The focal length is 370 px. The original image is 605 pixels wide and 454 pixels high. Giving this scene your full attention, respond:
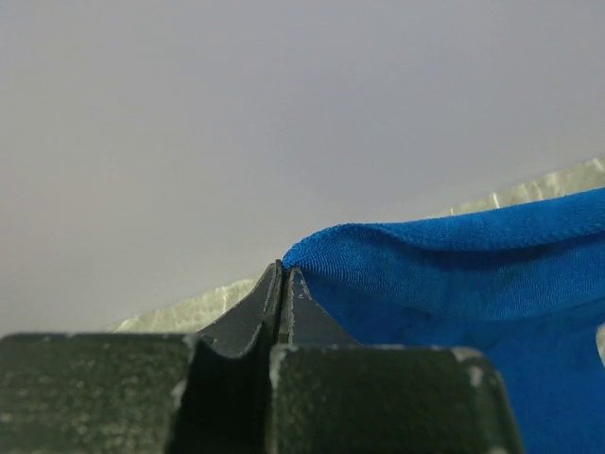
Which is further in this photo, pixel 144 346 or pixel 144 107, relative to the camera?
pixel 144 107

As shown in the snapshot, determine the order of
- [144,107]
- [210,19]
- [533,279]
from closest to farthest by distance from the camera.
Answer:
1. [533,279]
2. [210,19]
3. [144,107]

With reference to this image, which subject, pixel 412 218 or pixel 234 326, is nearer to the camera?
pixel 234 326

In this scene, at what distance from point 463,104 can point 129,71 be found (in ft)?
1.13

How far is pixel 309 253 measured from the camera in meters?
0.15

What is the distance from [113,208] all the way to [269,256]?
22.2cm

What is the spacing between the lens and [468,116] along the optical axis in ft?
1.42

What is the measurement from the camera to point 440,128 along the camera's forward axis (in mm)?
436

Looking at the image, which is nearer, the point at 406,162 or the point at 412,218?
the point at 406,162

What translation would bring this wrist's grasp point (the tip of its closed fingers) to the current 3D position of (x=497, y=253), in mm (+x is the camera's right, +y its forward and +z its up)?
(103, 33, 6)

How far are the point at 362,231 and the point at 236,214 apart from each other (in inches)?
12.82

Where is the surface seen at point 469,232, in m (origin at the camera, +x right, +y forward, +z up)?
(0.076, 0.167, -0.001)

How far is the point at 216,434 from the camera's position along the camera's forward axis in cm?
4.8

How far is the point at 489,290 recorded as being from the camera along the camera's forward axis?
188 millimetres

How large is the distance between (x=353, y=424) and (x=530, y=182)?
0.64m

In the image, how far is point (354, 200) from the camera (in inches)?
19.56

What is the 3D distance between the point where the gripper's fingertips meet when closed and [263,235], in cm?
35.9

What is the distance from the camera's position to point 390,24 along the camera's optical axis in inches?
12.67

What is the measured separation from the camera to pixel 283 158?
16.15 inches

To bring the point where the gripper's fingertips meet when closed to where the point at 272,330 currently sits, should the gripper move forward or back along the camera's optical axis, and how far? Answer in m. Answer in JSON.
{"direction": "back", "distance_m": 0.064}

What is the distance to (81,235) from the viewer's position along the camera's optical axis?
0.42m

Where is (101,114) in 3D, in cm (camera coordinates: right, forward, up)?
(-17.4, 31.9, 10.0)

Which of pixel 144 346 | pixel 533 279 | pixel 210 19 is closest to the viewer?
pixel 144 346

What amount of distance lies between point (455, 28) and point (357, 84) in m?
0.10

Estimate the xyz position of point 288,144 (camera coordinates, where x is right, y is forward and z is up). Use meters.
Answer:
(-0.013, 0.397, 0.091)

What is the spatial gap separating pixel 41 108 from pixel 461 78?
1.305 ft

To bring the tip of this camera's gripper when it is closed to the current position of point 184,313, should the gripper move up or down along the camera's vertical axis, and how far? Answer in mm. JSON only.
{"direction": "down", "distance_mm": 109}
